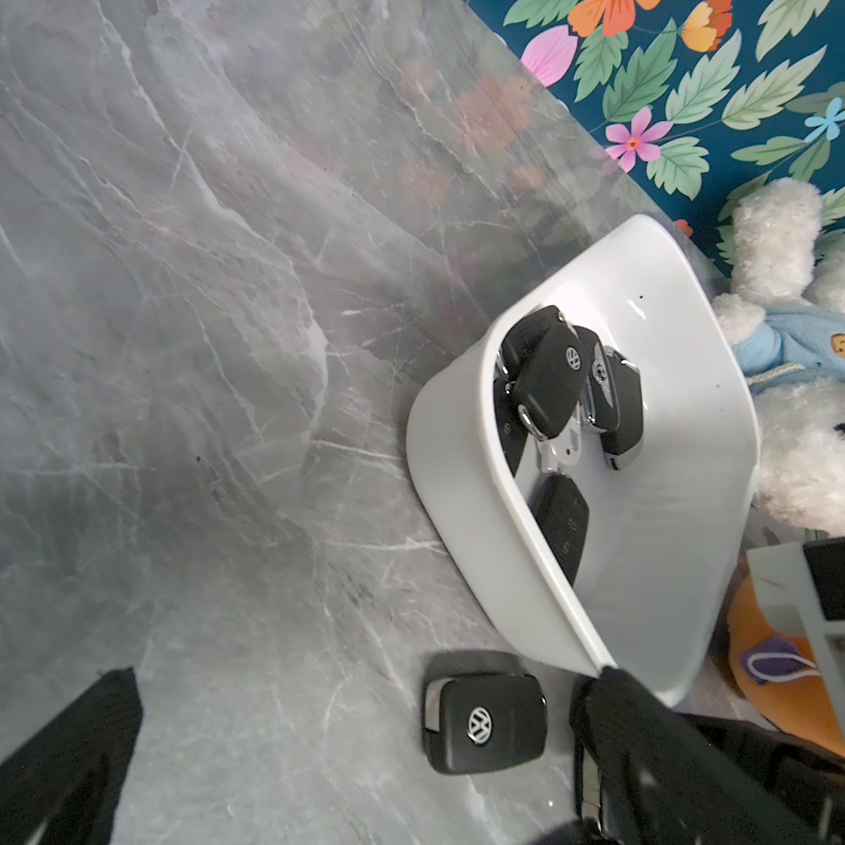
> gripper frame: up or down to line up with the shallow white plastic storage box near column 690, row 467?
It's down in the gripper's frame.
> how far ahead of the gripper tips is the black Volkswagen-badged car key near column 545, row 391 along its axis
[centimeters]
Looks like 15.8 cm.
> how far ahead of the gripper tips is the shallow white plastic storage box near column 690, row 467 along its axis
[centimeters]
Looks like 20.7 cm.
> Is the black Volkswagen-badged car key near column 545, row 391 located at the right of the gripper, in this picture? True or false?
true
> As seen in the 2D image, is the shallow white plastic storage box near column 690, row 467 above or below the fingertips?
In the 2D image, the shallow white plastic storage box near column 690, row 467 is above the fingertips.
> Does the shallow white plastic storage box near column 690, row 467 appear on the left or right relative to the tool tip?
Confirmed: right.
